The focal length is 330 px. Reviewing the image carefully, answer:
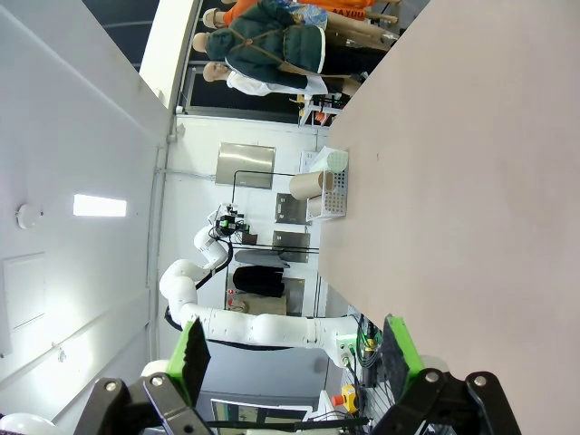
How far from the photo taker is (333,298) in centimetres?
408.5

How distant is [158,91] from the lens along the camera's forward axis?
12.363ft

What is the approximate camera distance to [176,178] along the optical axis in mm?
4299

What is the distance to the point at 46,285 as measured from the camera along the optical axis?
1.843m

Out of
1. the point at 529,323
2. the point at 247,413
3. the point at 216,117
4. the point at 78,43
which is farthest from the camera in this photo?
the point at 216,117

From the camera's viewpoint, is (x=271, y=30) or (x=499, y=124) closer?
(x=499, y=124)

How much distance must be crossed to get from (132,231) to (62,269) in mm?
1479

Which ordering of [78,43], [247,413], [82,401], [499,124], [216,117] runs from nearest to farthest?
[499,124] → [247,413] → [78,43] → [82,401] → [216,117]

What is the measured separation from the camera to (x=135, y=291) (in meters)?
3.657

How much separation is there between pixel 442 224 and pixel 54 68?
2.342 meters

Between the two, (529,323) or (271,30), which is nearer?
(529,323)

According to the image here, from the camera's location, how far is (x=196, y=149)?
4.320m

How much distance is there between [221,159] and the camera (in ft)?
14.266

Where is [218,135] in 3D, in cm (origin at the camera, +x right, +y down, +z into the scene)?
(-100.2, -129.4, 434.2)

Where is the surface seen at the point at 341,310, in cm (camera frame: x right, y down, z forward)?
(57.4, 93.7, 369.8)

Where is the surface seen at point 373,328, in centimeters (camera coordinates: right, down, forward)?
(25.9, 31.2, 98.2)

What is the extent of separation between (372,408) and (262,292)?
131.97 inches

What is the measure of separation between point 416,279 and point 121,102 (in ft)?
10.064

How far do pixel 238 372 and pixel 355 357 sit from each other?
11.621 ft

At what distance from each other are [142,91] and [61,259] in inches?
78.08

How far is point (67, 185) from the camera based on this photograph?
6.769 ft

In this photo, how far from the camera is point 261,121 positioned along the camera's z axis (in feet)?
14.369

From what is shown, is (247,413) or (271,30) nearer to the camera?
(247,413)
